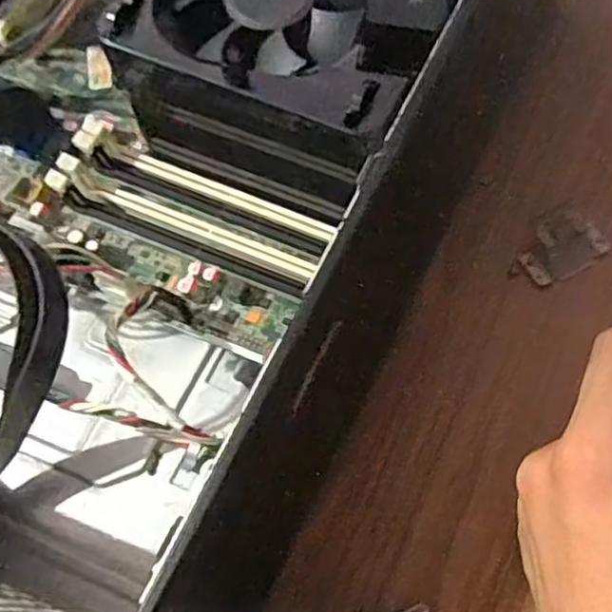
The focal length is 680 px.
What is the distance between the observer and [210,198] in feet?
1.082

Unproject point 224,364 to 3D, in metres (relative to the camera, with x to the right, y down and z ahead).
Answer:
(-0.033, 0.027, 0.305)

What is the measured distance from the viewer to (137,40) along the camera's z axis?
29.2 cm

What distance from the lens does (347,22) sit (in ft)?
0.929

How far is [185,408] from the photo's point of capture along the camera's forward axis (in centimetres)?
29.9

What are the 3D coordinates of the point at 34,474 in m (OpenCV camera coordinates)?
(-0.108, 0.071, 0.297)

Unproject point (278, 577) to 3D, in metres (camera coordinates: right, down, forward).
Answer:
(-0.010, 0.103, 0.251)

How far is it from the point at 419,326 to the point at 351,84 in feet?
0.330

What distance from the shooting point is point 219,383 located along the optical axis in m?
0.302

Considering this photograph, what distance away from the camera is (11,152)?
0.361 m

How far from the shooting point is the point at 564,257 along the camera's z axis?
301mm

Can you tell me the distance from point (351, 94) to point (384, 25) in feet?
0.118

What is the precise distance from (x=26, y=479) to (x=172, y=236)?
0.391 ft

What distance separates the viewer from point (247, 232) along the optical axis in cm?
31.9

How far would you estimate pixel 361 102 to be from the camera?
0.260 meters
